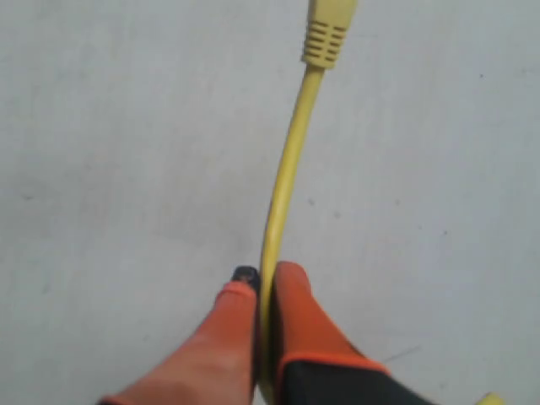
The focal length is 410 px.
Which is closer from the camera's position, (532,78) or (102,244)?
(102,244)

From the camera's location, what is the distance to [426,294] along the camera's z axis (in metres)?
0.256

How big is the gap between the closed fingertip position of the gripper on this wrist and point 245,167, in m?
0.104

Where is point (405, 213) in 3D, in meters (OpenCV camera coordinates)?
(0.080, 0.017, 0.243)

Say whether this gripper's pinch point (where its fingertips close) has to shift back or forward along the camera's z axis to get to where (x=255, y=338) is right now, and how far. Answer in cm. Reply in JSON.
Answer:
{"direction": "back", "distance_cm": 3.8}

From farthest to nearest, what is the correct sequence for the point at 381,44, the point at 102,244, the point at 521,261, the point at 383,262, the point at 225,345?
the point at 521,261 > the point at 383,262 > the point at 381,44 > the point at 102,244 > the point at 225,345

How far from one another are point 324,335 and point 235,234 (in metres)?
0.141

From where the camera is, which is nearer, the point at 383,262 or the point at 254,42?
the point at 254,42

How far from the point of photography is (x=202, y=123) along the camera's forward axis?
0.206 metres

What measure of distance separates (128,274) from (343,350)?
157 millimetres

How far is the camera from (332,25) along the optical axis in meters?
0.098

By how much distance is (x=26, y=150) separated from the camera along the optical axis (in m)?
0.184

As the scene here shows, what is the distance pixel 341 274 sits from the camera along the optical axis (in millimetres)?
239

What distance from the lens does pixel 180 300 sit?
218 mm

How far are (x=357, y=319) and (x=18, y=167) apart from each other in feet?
0.637

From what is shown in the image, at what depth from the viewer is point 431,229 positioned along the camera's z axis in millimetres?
249

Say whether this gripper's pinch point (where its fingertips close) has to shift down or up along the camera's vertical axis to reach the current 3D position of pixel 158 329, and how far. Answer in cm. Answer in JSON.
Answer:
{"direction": "down", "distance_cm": 4.3}

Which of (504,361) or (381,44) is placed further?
(504,361)

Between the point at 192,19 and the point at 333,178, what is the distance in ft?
0.354

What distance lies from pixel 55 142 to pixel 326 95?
13.3 centimetres

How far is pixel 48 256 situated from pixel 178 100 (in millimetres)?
94

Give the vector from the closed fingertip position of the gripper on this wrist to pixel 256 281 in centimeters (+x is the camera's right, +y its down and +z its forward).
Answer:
(-0.2, -0.8, -1.6)

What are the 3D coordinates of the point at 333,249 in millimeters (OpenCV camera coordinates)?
(37, 37, 236)

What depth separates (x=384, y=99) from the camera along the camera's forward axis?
0.229 metres

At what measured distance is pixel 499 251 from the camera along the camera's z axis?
0.264m

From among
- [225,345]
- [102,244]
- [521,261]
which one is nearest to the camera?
[225,345]

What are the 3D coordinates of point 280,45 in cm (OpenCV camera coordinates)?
(0.6, -7.0, 21.0)
